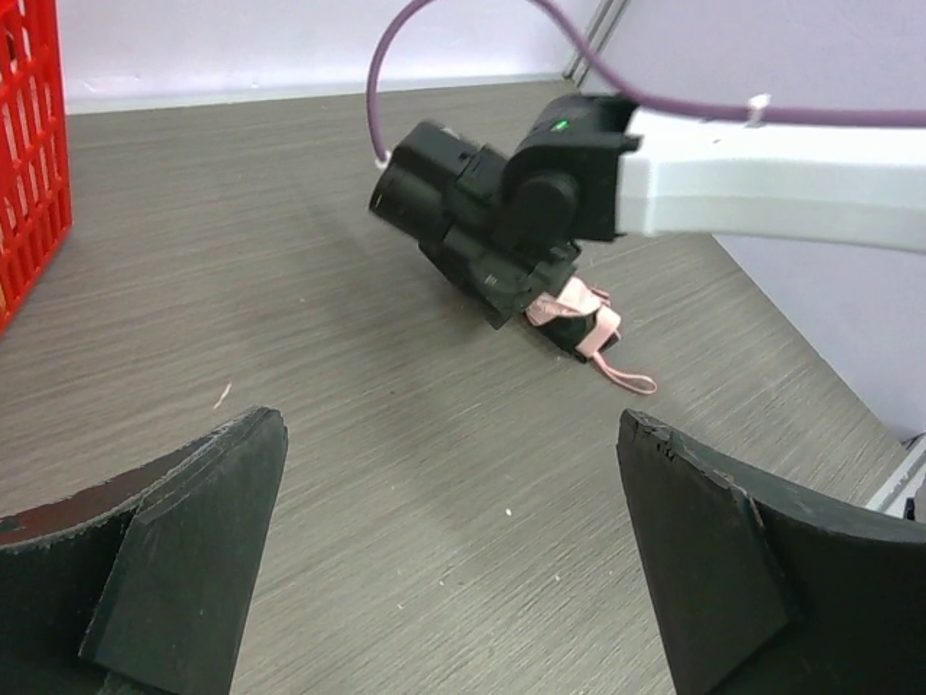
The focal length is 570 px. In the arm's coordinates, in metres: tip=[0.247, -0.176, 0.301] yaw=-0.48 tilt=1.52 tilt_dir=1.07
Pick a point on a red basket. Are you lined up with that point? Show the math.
Red basket: pixel (34, 148)
Where the gripper would land if lowered straight down: (315, 628)
Error right in the picture ≈ -0.224 m
Error up in the picture ≈ 0.240 m
Picture right, in the arm's axes = (cos(yaw), sin(yaw)) = (cos(-0.48), sin(-0.48)) = (0.887, -0.462)
Picture up, in the arm's axes = (-sin(yaw), cos(yaw)) = (0.462, 0.887)
Move = error right × picture right + error up × picture up = -0.224 × (0.887, -0.462) + 0.240 × (0.462, 0.887) = (-0.088, 0.316) m
Goal = tip + move = (0.247, -0.176) + (-0.088, 0.316) = (0.159, 0.140) m
Length of the move = √((-0.088)² + 0.316²) = 0.328 m
Lined up (within 0.02 m)? 0.328 ≥ 0.02, so no
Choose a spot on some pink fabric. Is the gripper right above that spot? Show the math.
Pink fabric: pixel (580, 300)
Where the gripper would land if lowered straight down: (315, 628)
Error right in the picture ≈ 0.193 m
Error up in the picture ≈ 0.275 m
Picture right, in the arm's axes = (cos(yaw), sin(yaw)) = (cos(-0.48), sin(-0.48)) = (0.887, -0.462)
Picture up, in the arm's axes = (-sin(yaw), cos(yaw)) = (0.462, 0.887)
Move = error right × picture right + error up × picture up = 0.193 × (0.887, -0.462) + 0.275 × (0.462, 0.887) = (0.298, 0.155) m
Goal = tip + move = (0.247, -0.176) + (0.298, 0.155) = (0.545, -0.021) m
Length of the move = √(0.298² + 0.155²) = 0.336 m
Lined up (within 0.02 m)? 0.336 ≥ 0.02, so no
